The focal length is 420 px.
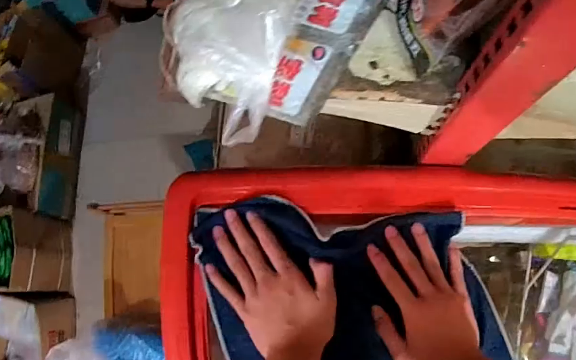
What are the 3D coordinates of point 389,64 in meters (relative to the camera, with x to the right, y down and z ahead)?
(0.086, -0.109, 0.366)

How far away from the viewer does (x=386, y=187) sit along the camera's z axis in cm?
52.4

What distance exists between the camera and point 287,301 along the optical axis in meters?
0.45

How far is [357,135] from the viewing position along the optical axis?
0.73 metres

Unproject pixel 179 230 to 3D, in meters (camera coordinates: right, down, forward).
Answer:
(-0.137, 0.056, 0.505)

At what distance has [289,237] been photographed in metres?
0.49

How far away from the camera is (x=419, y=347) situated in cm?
41.9

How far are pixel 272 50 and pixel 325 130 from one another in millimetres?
426

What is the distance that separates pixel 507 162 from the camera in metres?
0.70

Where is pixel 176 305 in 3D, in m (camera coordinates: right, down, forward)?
(-0.140, 0.142, 0.478)

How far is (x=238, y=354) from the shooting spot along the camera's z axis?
1.523 feet

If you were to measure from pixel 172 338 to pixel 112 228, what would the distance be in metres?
0.41

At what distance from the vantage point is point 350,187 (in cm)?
54.1

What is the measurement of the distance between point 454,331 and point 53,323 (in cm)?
144.3

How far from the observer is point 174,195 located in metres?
0.53
